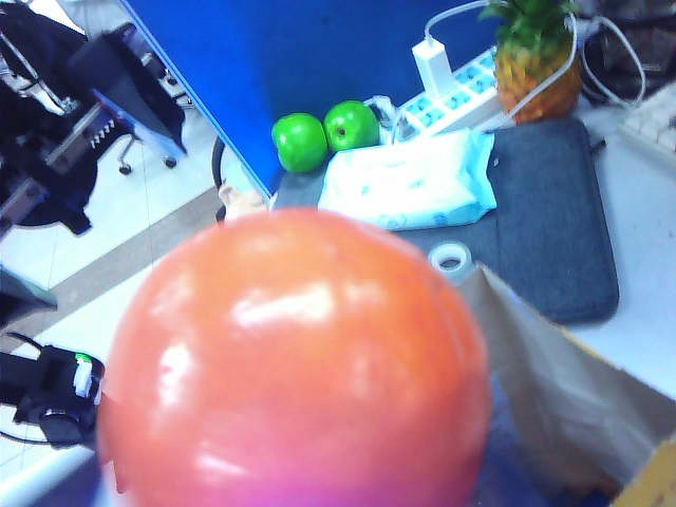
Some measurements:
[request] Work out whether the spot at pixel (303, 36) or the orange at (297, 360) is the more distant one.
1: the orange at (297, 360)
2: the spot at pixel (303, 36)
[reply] 2
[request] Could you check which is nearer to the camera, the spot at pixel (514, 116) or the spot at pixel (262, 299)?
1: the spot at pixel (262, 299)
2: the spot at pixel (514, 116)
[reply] 1
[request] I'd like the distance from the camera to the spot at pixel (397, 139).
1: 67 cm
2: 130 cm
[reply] 1
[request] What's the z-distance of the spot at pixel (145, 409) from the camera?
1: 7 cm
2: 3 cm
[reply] 1
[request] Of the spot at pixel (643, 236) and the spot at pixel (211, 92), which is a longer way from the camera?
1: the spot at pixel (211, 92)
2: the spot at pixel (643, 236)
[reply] 1
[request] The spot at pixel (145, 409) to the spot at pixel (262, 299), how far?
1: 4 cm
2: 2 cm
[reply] 2
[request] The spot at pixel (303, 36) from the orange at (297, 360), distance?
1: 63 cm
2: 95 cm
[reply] 1
